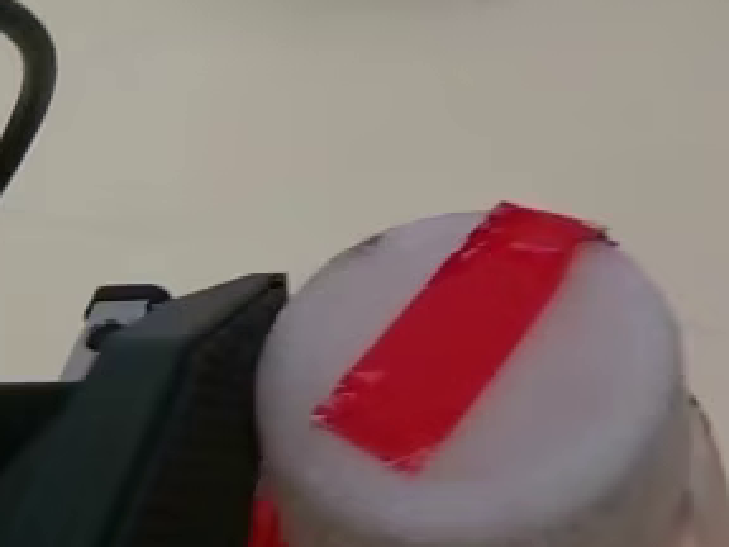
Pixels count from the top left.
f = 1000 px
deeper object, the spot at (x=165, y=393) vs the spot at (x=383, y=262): The spot at (x=383, y=262).
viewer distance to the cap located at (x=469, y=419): 8 cm.
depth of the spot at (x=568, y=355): 9 cm.
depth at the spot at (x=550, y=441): 8 cm.
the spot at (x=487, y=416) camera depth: 8 cm.
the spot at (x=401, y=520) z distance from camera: 8 cm.
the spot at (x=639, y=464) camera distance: 8 cm.
